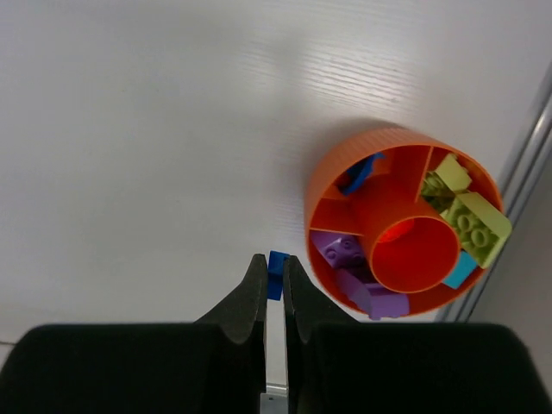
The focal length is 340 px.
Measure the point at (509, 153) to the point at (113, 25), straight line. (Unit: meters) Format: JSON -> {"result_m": 0.380}
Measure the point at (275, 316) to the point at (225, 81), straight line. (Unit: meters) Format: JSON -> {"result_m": 0.266}
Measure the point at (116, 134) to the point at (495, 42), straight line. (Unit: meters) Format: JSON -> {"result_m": 0.350}
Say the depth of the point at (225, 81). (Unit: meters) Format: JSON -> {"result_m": 0.302}
